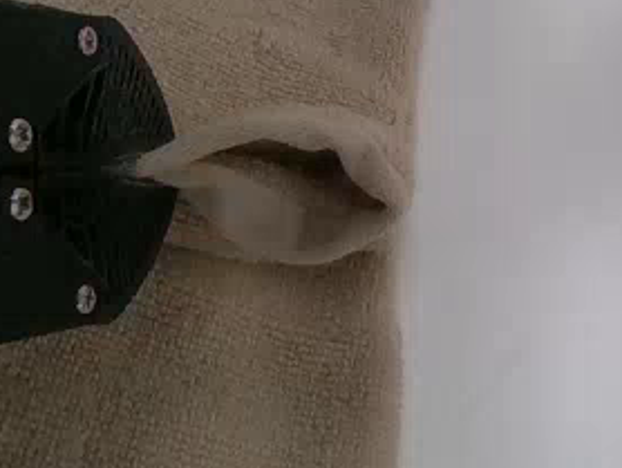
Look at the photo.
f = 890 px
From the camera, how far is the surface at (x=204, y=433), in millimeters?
223 mm
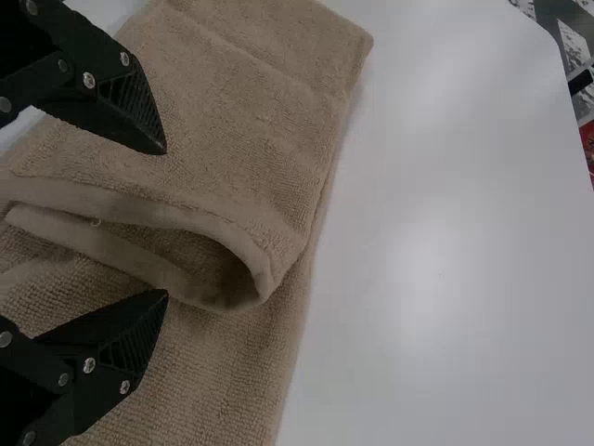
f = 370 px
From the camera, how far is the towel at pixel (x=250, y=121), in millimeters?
273 mm
